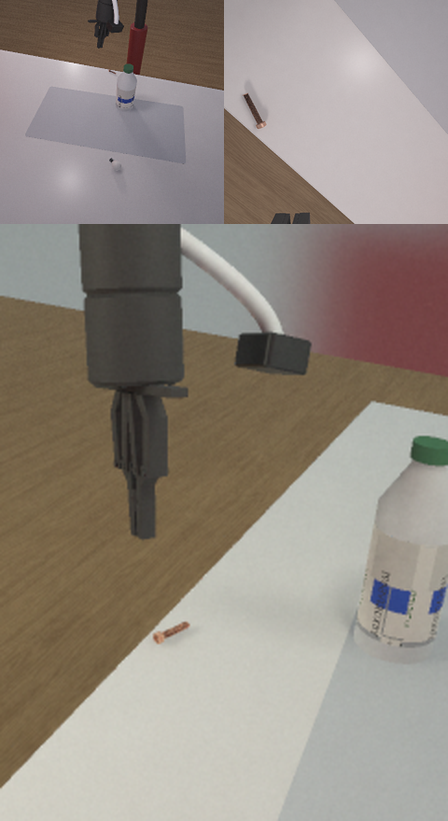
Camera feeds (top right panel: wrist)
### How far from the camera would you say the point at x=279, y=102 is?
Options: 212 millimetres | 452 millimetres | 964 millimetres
212 millimetres

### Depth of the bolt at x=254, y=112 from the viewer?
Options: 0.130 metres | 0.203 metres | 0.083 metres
0.203 metres

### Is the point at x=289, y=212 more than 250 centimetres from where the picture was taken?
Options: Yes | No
No

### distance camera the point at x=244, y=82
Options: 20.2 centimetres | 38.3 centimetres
20.2 centimetres

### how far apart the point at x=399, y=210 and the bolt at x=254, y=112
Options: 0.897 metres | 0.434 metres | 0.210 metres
0.210 metres

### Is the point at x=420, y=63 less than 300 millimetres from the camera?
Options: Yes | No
Yes

